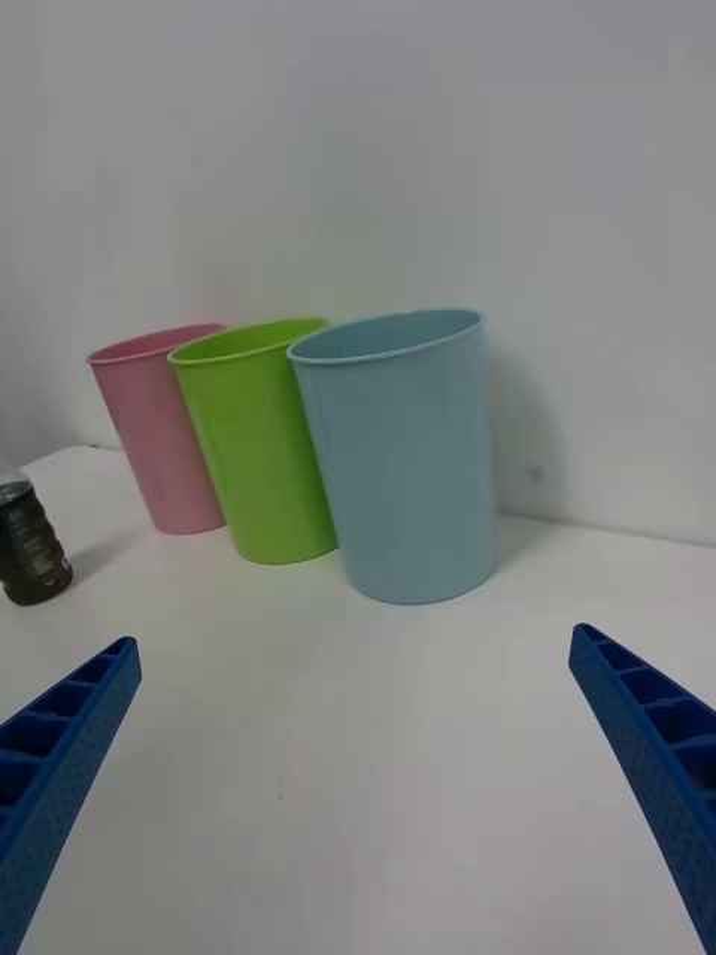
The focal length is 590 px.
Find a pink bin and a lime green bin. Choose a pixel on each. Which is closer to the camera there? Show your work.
Pink bin: pixel (155, 431), depth ≈ 65.2 cm
Lime green bin: pixel (258, 442), depth ≈ 55.0 cm
Comparison: 55.0 < 65.2
Closer: lime green bin
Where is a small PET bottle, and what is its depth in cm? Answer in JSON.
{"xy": [26, 540], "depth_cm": 60.5}
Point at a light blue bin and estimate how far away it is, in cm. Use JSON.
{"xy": [407, 457], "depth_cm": 44.5}
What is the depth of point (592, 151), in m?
0.428
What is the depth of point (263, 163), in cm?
60.4
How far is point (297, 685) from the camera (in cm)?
44.7
